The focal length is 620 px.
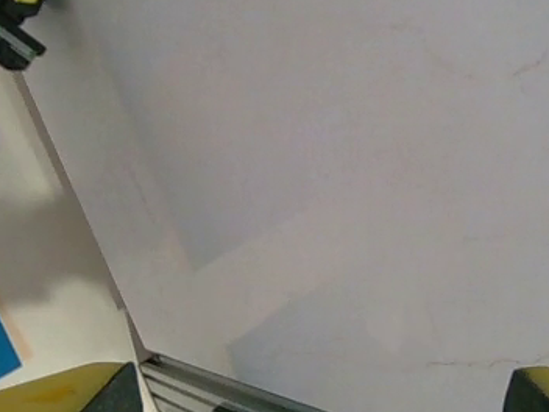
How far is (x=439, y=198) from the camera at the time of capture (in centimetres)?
29.4

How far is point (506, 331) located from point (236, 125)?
8.36 inches

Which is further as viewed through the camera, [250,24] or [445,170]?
[250,24]

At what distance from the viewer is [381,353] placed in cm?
38.9

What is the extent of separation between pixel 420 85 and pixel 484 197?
2.30 inches

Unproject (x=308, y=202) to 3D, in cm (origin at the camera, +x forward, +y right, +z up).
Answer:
(38.1, 2.1, 0.3)

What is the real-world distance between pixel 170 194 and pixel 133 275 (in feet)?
0.682

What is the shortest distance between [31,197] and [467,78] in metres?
0.663

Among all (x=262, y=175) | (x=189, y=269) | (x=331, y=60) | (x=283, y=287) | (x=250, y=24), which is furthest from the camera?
(x=189, y=269)

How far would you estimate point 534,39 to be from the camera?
0.221 meters

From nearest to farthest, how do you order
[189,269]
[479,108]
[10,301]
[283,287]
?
[479,108] → [283,287] → [189,269] → [10,301]

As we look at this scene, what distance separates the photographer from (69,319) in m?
0.808

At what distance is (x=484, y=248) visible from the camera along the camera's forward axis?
285 millimetres

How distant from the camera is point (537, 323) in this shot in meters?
0.279

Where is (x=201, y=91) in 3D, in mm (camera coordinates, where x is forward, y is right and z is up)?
(425, -50, 80)

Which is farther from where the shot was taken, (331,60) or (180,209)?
(180,209)

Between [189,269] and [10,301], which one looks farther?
[10,301]

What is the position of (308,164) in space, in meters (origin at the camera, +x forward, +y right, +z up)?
(0.366, 0.020, 0.025)

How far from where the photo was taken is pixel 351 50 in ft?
0.976

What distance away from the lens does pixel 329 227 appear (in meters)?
0.375

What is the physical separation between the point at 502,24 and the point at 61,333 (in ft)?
2.336

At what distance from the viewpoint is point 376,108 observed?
301 millimetres

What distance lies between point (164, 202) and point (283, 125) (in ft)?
0.726
